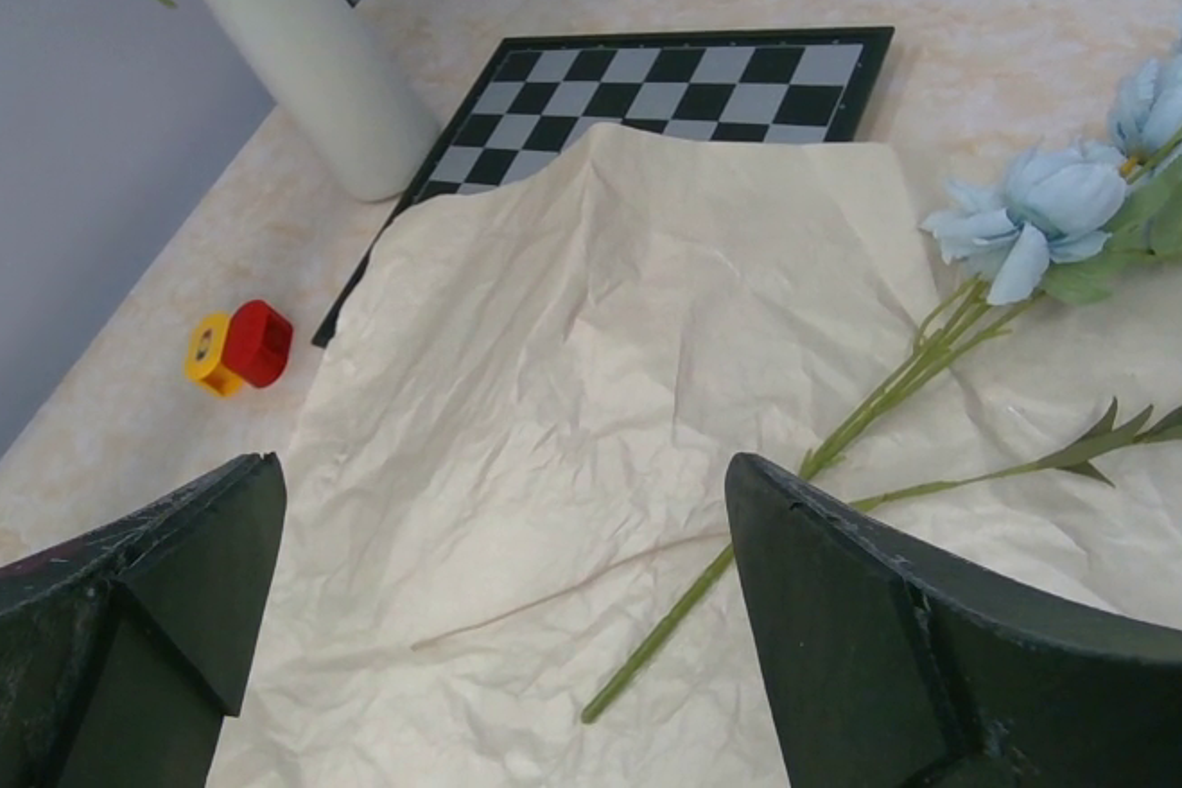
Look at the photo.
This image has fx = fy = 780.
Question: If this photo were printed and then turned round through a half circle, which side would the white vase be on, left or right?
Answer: Right.

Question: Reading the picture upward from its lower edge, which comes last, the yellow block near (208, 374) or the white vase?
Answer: The white vase.

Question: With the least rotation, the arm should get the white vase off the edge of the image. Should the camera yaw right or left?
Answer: Right.

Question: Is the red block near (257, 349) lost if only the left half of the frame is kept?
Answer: No.

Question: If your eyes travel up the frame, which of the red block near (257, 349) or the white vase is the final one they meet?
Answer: The white vase.

